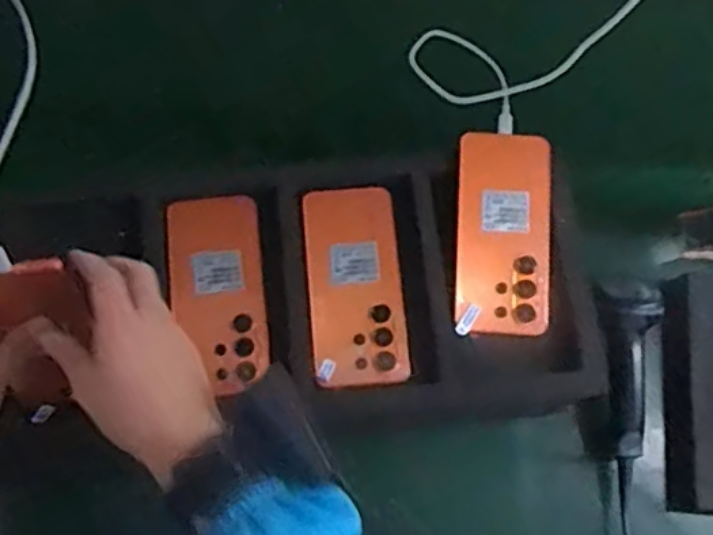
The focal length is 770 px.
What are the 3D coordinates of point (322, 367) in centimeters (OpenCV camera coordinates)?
(-2.7, 8.1, 62.5)

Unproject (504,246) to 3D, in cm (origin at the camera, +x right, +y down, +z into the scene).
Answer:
(12.4, -1.8, 65.1)

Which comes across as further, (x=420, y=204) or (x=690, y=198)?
(x=690, y=198)

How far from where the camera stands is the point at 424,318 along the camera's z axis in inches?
25.27

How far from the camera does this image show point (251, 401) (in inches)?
17.87

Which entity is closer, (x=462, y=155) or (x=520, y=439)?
(x=462, y=155)

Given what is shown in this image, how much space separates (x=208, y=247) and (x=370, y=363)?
16.6 cm

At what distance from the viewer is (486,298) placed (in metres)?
0.643

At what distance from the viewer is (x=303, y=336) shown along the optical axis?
24.90 inches

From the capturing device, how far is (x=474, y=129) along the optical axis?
0.658m

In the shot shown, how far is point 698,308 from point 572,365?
0.639ft

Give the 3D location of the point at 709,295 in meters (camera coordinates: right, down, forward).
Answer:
(0.334, 0.026, 0.742)

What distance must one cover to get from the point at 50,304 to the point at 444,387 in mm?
301

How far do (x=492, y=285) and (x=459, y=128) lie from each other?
5.34 inches

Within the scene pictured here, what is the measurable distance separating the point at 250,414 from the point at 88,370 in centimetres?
9.9

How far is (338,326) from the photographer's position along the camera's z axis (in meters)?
0.634

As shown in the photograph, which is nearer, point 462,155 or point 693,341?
point 462,155

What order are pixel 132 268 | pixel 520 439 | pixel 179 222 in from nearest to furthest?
pixel 132 268, pixel 179 222, pixel 520 439

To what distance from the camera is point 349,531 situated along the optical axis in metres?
0.430

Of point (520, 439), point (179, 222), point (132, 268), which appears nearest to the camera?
point (132, 268)

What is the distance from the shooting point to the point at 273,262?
0.650m

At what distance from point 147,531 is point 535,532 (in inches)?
13.95

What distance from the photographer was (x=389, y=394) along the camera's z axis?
62.0 cm
